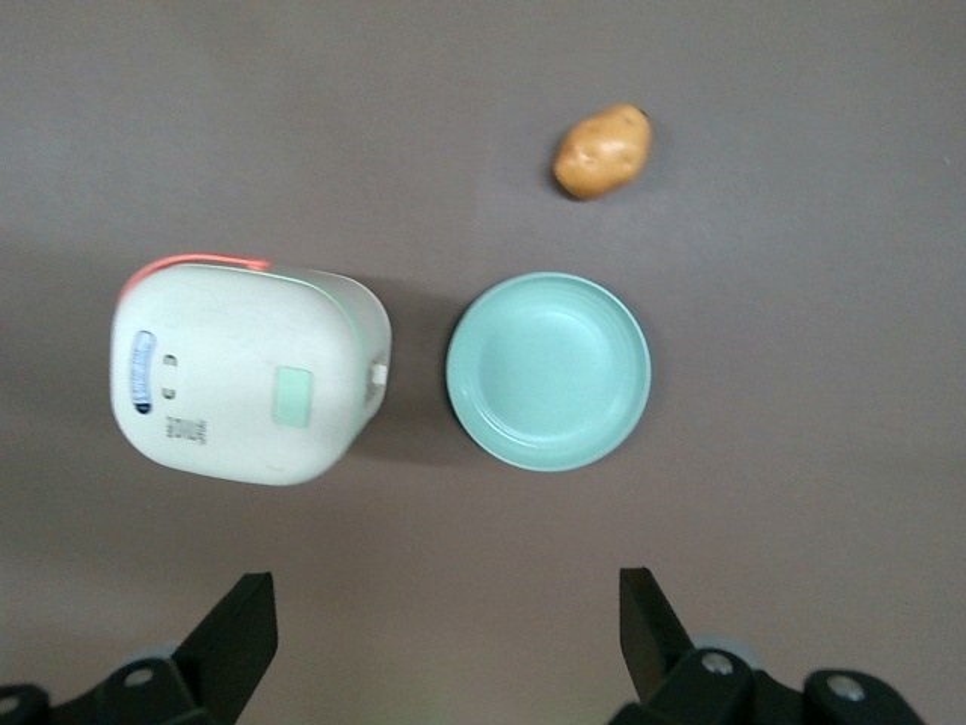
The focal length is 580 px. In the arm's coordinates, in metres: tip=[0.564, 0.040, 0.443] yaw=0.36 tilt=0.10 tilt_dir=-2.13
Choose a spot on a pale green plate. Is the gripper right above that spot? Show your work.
Pale green plate: pixel (548, 366)
Going straight down, the gripper lands at: (515, 334)
Error right in the image: about 0.034 m
Error up in the image: about -0.032 m
Image right, in the arm's axes = (cos(yaw), sin(yaw)) = (cos(0.36), sin(0.36)) = (0.936, 0.352)
Image up, in the arm's axes = (-sin(yaw), cos(yaw)) = (-0.352, 0.936)
Move = error right * image right + error up * image up = 0.034 * (0.936, 0.352) + (-0.032) * (-0.352, 0.936) = (0.043, -0.018) m
Goal = tip + move = (0.564, 0.040) + (0.043, -0.018) = (0.607, 0.022) m
Distance to move = sqrt(0.043^2 + (-0.018)^2) = 0.047 m
Lined up (within 0.02 m)? 0.047 >= 0.02, so no
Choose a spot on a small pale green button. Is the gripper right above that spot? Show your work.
Small pale green button: pixel (293, 384)
Going straight down, the gripper lands at: (515, 334)
Error right in the image: about -0.154 m
Error up in the image: about -0.009 m
Image right, in the arm's axes = (cos(yaw), sin(yaw)) = (cos(0.36), sin(0.36)) = (0.936, 0.352)
Image up, in the arm's axes = (-sin(yaw), cos(yaw)) = (-0.352, 0.936)
Move = error right * image right + error up * image up = -0.154 * (0.936, 0.352) + (-0.009) * (-0.352, 0.936) = (-0.141, -0.063) m
Goal = tip + move = (0.564, 0.040) + (-0.141, -0.063) = (0.423, -0.023) m
Distance to move = sqrt((-0.141)^2 + (-0.063)^2) = 0.154 m
Lined up (within 0.02 m)? 0.154 >= 0.02, so no
